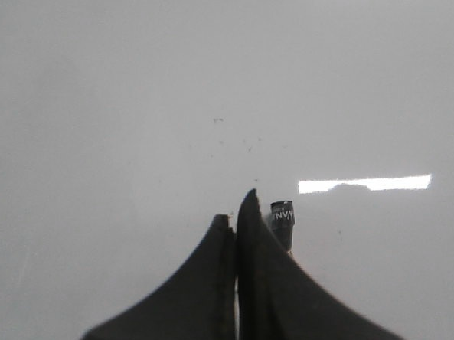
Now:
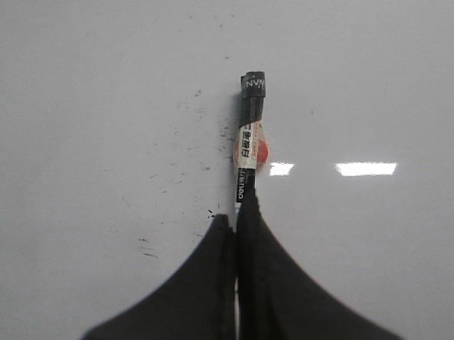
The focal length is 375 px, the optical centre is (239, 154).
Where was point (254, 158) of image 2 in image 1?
hidden
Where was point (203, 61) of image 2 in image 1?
[234, 185]
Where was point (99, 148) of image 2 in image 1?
[142, 271]
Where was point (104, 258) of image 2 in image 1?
out of view
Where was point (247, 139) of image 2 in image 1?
hidden
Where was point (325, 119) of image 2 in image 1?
[354, 239]
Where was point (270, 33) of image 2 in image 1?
[296, 156]
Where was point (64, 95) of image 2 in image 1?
[109, 222]
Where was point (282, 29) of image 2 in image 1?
[307, 152]
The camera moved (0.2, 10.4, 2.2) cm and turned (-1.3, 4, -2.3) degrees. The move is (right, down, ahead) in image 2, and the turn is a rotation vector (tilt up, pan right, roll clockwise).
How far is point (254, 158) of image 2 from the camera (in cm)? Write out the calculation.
Same point in image 1: hidden, so can't triangulate
Depth ≈ 27.0 cm
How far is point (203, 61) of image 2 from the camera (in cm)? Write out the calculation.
Same point in image 1: (234, 185)
Lens distortion: small
Corrected for the turn = (234, 185) rotated by (1.3, -4, 2.3) degrees = (207, 176)
Parallax in y = 176 - 61 = 115 px
Pixels from centre = 176 - 154 = 22 px
Depth = (focal length · move down - pixels from centre · move ahead) / parallax = (375 · 10.4 - 22 · 2.2) / 115 = (3900 - 48.4) / 115 = 3851.6 / 115 = 33.5 cm
